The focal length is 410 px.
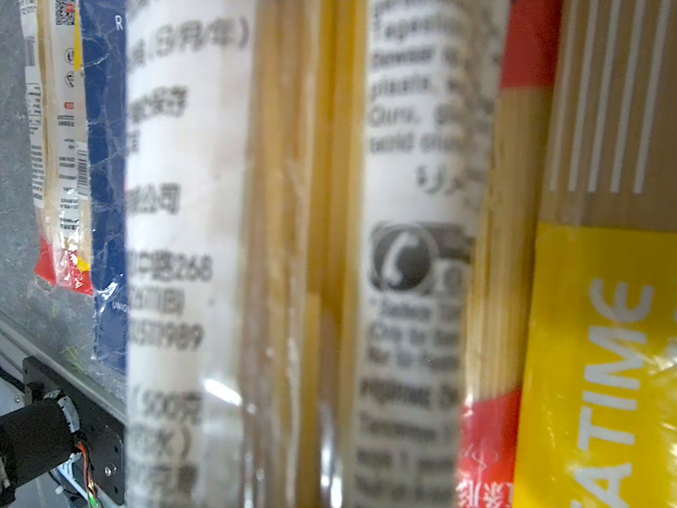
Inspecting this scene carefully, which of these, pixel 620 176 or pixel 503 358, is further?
pixel 503 358

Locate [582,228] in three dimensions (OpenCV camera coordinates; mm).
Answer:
(82, -8, 152)

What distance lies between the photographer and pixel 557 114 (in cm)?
15.3

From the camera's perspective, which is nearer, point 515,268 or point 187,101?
point 187,101

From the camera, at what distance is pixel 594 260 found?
0.15m

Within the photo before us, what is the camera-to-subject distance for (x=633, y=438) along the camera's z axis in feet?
0.49

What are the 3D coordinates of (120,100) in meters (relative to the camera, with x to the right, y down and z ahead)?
(-0.118, -0.077, 0.207)

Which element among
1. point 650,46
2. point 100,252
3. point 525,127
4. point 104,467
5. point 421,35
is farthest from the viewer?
point 104,467

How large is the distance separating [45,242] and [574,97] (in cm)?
38.2

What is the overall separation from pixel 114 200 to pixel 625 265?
23.5 cm

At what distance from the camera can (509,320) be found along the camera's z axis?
16.9cm

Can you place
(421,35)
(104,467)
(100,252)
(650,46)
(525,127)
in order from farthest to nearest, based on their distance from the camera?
(104,467) → (100,252) → (525,127) → (650,46) → (421,35)

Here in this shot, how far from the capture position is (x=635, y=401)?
0.489ft

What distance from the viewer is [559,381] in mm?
157

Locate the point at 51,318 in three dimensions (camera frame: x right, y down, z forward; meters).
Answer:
(-0.306, 0.064, 0.404)

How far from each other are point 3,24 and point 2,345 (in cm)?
34.9

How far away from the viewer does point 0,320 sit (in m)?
0.47

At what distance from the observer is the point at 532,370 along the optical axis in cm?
16.2

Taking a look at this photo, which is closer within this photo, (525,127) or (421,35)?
(421,35)

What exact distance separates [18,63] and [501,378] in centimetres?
49.1

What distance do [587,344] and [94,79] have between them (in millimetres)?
256

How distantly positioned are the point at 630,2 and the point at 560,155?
0.05m

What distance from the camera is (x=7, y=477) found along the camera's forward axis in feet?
1.07
